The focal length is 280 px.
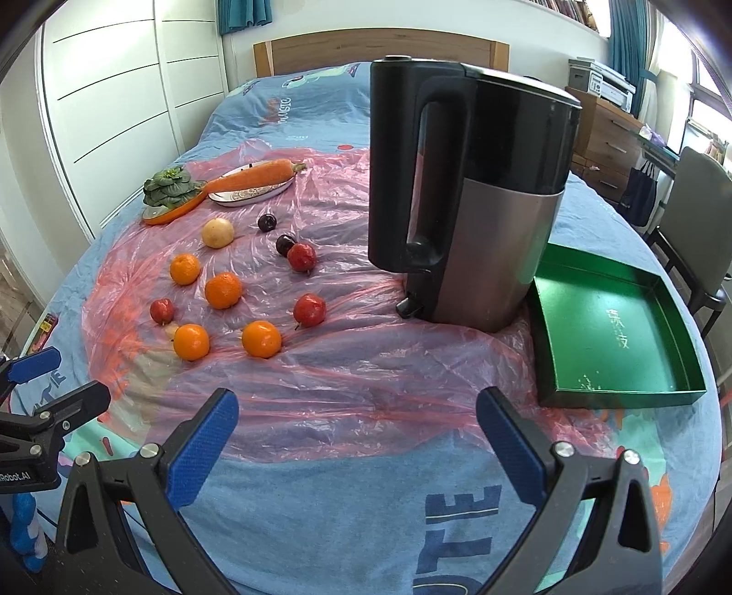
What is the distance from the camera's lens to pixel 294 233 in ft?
1.224

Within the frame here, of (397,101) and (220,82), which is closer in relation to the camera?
(397,101)

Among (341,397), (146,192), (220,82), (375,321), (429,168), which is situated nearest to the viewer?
(429,168)

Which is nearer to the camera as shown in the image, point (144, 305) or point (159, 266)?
point (144, 305)

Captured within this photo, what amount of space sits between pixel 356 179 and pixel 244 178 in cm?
21.6

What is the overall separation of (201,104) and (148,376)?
5.749ft

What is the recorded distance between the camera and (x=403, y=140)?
0.424 feet

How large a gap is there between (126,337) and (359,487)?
12.96 inches

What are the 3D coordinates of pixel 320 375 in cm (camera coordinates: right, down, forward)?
(-3.2, 5.9, 23.9)

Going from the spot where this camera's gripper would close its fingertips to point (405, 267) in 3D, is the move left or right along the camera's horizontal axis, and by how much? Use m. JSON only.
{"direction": "right", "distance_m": 0.033}

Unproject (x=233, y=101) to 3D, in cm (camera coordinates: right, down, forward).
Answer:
(-59.8, -98.9, 98.7)

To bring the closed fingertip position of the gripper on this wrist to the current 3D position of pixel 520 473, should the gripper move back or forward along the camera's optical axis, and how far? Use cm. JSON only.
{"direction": "back", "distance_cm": 6.4}

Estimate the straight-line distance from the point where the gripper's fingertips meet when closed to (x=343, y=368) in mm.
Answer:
116

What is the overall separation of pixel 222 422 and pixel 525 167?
0.218 meters

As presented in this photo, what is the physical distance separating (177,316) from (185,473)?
29.4cm

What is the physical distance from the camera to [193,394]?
0.750 ft

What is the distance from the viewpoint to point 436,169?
17.6 centimetres

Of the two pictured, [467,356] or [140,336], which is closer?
[467,356]

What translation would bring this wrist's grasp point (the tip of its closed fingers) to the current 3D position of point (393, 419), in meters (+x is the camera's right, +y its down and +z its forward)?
(0.028, 0.053, 0.081)

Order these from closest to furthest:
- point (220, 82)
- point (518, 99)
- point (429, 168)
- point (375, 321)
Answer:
point (518, 99) < point (429, 168) < point (375, 321) < point (220, 82)

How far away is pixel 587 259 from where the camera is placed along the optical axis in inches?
11.92

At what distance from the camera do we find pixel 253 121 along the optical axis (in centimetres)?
96.3

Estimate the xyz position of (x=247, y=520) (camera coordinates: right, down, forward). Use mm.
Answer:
(-84, 162, 156)

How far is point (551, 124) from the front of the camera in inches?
4.63

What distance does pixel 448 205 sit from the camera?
18.7 centimetres

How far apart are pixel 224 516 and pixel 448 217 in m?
0.289

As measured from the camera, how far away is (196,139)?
122.7cm
